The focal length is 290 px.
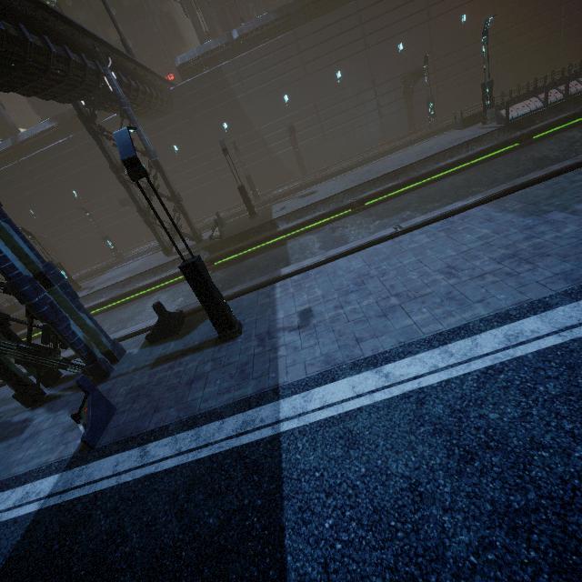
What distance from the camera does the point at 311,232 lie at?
1758 cm

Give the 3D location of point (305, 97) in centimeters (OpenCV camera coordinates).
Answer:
(140, -1921, 2892)

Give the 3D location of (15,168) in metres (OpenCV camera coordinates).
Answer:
(-28.30, -12.54, 29.84)

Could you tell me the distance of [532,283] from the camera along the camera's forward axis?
5.89 meters

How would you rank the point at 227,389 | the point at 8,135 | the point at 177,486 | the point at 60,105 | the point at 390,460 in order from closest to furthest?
1. the point at 390,460
2. the point at 177,486
3. the point at 227,389
4. the point at 8,135
5. the point at 60,105

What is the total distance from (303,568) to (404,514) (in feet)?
4.41

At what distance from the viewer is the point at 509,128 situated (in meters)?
17.8

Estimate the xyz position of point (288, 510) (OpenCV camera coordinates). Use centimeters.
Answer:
(-3, 301, 398)

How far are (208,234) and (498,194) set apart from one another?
748 inches

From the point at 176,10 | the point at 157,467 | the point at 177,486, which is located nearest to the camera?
the point at 177,486

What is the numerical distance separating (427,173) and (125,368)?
17815mm

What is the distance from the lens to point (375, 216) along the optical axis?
15781 mm

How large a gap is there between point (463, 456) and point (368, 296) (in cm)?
434

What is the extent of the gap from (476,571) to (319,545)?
1.65 meters

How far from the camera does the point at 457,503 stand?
133 inches

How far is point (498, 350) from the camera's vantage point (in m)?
4.88

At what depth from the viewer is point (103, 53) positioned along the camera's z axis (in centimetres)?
1716

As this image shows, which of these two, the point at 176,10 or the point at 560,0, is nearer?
the point at 560,0

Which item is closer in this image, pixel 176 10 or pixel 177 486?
pixel 177 486

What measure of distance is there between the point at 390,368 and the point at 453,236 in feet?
17.6

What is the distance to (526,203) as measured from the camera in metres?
8.73

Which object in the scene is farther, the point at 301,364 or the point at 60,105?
the point at 60,105

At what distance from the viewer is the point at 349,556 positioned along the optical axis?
334cm
